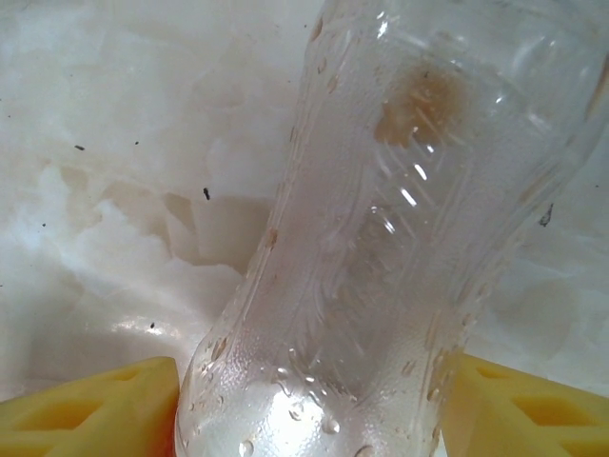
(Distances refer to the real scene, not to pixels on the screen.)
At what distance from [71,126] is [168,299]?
0.064 meters

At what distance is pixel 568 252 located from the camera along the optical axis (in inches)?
4.54

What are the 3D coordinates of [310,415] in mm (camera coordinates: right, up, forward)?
(1, -39, 79)

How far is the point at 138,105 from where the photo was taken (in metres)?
0.117

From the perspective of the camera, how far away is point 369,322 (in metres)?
0.085

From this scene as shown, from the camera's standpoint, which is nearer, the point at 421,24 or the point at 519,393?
the point at 519,393

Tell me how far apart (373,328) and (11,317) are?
0.125 m

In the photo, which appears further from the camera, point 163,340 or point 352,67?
point 163,340

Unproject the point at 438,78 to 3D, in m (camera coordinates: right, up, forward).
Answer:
(0.037, 0.042, 0.103)

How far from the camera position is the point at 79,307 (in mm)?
126

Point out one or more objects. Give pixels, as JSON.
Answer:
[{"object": "clear bottle", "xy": [382, 238]}]

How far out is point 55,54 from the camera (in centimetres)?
11.7

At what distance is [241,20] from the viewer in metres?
0.113

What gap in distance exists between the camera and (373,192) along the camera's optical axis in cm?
9.8

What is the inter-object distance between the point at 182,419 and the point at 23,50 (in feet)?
0.400

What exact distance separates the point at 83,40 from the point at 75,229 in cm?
6.0

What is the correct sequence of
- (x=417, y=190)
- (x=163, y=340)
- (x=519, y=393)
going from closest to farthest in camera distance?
(x=519, y=393) → (x=417, y=190) → (x=163, y=340)

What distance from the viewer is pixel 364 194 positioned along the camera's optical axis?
97 millimetres
